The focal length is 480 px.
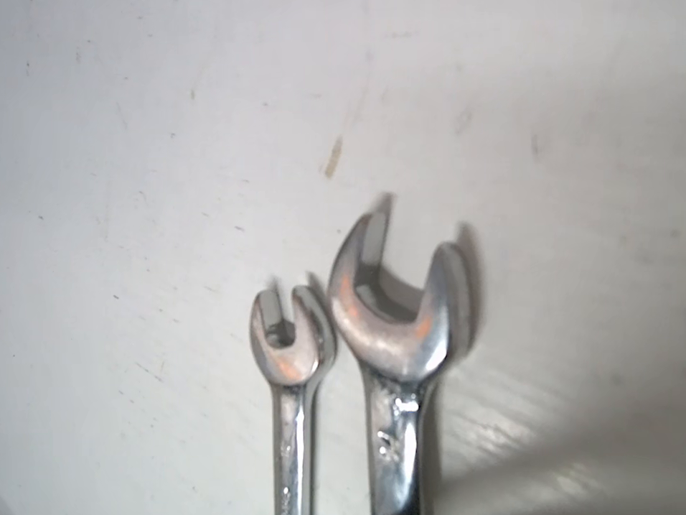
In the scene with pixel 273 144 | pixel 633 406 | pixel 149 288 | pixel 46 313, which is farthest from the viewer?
pixel 46 313

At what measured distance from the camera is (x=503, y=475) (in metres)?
0.078

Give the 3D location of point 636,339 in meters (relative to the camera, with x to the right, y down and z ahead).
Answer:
(0.041, 0.011, 0.062)

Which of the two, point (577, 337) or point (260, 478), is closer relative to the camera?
point (577, 337)

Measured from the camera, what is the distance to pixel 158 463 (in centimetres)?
16.3

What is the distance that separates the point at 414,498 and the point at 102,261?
0.446 ft

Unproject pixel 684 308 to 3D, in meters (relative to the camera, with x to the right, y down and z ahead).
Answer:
(0.045, 0.006, 0.058)

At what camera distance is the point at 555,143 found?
0.068 meters

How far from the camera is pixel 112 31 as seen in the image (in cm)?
15.3

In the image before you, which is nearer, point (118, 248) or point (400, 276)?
point (400, 276)

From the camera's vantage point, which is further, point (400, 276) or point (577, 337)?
point (400, 276)

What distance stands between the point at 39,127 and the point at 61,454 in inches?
5.18

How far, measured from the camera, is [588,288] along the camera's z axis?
0.217 ft

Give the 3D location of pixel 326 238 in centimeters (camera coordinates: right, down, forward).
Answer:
(-0.3, -0.3, 10.1)

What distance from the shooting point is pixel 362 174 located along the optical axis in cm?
9.3

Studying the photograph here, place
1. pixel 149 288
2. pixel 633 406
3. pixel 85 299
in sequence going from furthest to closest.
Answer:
pixel 85 299
pixel 149 288
pixel 633 406

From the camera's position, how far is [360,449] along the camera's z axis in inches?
3.94

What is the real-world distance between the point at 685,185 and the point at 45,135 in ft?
0.674

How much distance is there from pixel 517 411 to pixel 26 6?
0.686 ft

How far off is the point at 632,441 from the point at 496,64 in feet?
0.182

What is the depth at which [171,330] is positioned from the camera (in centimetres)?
14.8

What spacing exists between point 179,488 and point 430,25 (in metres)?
0.144

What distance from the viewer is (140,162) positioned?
150 millimetres
